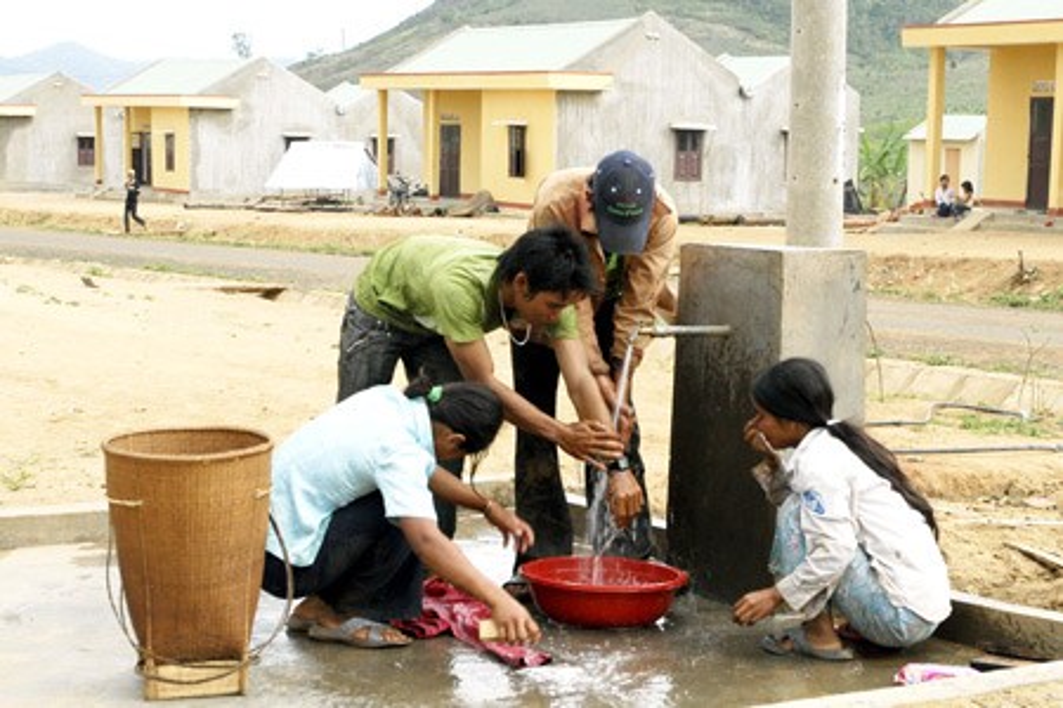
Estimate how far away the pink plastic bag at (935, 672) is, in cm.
548.8
